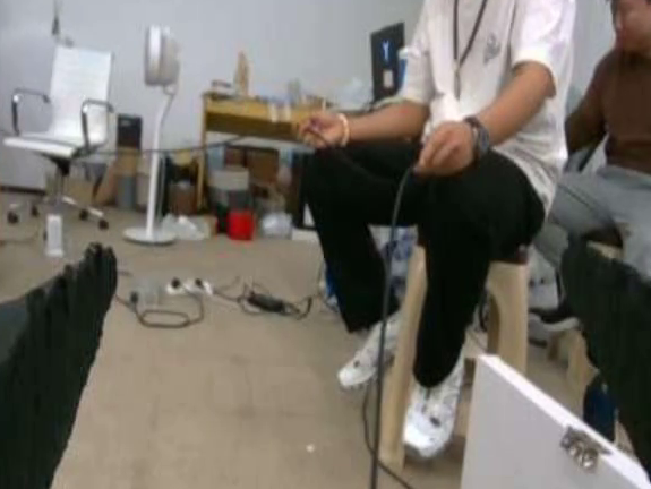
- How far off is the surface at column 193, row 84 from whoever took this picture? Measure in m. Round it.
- 4.44 metres
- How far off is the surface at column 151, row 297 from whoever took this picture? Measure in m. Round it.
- 2.24 metres
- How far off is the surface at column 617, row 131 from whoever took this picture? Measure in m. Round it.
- 2.16 metres
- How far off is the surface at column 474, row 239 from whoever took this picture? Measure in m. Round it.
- 1.13 metres
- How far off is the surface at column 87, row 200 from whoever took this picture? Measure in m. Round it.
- 3.92 metres
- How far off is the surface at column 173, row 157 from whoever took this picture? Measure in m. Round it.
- 3.88 metres
